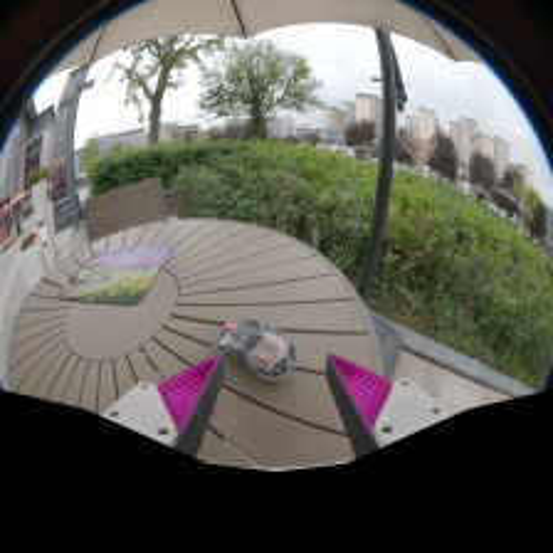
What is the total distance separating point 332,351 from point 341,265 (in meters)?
1.442

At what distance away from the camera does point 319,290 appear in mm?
363

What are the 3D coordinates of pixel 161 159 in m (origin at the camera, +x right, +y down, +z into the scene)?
(-1.971, -1.995, 2.906)

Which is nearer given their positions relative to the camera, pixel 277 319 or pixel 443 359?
pixel 277 319

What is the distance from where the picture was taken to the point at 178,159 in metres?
3.164

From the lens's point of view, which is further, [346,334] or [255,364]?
[346,334]

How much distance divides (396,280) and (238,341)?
1.450 metres

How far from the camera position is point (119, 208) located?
0.884m

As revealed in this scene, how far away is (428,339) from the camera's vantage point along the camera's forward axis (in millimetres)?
1217

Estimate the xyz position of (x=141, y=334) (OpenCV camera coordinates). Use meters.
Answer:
(-0.192, 0.084, 0.256)

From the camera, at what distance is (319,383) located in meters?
0.216

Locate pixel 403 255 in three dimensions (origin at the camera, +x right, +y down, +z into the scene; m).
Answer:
(0.903, -0.144, 1.347)

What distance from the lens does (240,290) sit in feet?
1.164

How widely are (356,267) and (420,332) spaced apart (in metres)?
0.713

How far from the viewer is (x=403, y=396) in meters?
0.081

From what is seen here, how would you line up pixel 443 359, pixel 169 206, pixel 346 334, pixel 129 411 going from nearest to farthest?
pixel 129 411 < pixel 346 334 < pixel 443 359 < pixel 169 206

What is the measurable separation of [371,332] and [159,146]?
13.234 feet

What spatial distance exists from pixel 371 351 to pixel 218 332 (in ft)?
0.673

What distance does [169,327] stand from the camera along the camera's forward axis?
0.274 metres

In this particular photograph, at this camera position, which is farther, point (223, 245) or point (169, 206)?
point (169, 206)

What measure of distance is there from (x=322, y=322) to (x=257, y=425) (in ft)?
0.565

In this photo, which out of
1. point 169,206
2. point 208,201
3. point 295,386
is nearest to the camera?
point 295,386

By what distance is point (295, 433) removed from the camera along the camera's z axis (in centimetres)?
16.5
